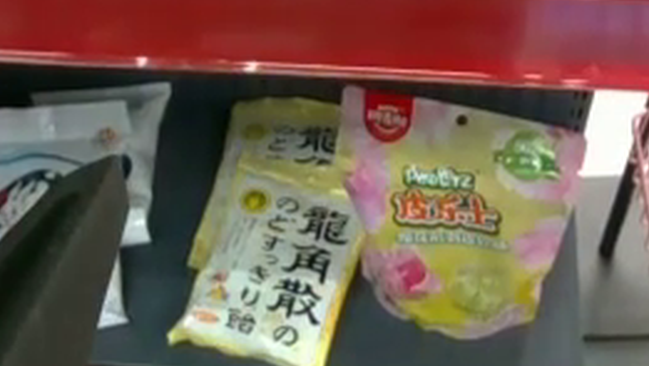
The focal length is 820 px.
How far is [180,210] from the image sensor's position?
2.492 feet

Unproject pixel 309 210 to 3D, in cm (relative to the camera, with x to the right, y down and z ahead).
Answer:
(-1.2, 2.5, 71.9)

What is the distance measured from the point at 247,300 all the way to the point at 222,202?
10.4 centimetres

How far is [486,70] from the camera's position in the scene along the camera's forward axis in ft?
1.01

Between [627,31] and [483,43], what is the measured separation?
52 millimetres

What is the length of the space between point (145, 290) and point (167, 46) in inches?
16.77

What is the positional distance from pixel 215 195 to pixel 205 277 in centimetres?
9.1

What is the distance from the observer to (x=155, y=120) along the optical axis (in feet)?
2.65

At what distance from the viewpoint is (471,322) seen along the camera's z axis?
0.64 m

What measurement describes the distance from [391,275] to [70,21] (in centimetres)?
36.9

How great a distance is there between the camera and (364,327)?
0.67 meters

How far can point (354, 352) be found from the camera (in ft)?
2.17

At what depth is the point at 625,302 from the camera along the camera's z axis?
47.06 inches

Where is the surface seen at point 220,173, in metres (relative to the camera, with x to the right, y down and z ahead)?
(-0.096, -0.008, 0.768)

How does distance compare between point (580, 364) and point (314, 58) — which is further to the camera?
point (580, 364)

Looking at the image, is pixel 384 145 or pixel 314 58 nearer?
pixel 314 58

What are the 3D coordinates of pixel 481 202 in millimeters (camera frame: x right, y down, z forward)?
(109, 15, 562)

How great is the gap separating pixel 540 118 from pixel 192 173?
1.186 ft

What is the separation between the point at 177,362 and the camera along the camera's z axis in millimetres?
671

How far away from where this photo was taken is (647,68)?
0.30 m
